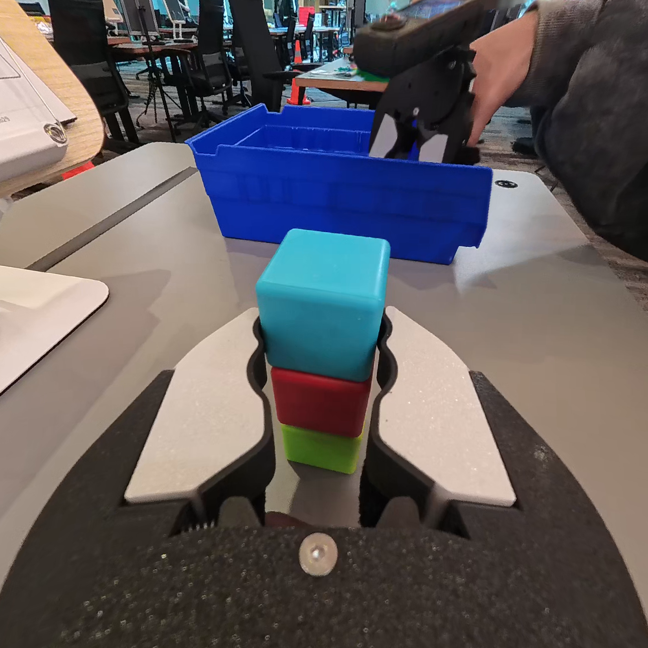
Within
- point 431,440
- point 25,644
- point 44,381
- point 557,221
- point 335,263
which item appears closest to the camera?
point 25,644

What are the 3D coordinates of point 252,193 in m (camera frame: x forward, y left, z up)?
(0.329, 0.074, 0.134)

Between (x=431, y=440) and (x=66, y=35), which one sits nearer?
(x=431, y=440)

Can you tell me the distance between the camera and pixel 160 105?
4.037 metres

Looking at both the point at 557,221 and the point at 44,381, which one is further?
the point at 557,221

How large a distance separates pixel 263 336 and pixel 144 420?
0.165 feet

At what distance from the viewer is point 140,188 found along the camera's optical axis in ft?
1.609

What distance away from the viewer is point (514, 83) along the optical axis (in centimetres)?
29.3

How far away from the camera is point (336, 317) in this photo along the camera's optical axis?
102 mm

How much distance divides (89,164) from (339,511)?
196.9cm

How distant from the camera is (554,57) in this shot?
0.922ft

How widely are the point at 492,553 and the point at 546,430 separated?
192mm

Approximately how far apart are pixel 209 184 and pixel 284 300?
28.8 centimetres

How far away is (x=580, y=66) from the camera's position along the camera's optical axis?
0.277 meters

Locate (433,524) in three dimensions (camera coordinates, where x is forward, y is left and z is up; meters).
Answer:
(0.064, -0.023, -0.042)

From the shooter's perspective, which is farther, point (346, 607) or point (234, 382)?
point (234, 382)

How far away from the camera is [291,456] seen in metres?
0.175

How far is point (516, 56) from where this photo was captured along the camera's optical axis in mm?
285

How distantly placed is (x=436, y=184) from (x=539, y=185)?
36.9 cm

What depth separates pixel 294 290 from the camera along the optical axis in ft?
0.328

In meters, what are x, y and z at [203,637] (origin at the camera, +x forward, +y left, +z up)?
(0.039, 0.016, -0.041)

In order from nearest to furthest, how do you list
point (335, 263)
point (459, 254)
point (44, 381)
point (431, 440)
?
1. point (431, 440)
2. point (335, 263)
3. point (44, 381)
4. point (459, 254)

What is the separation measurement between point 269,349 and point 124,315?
0.722 ft
